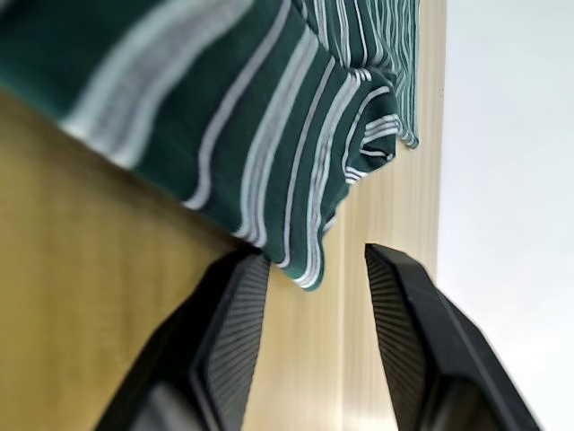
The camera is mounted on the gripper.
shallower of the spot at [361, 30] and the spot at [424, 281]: the spot at [424, 281]
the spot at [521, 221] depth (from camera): 50 cm
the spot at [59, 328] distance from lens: 6 cm
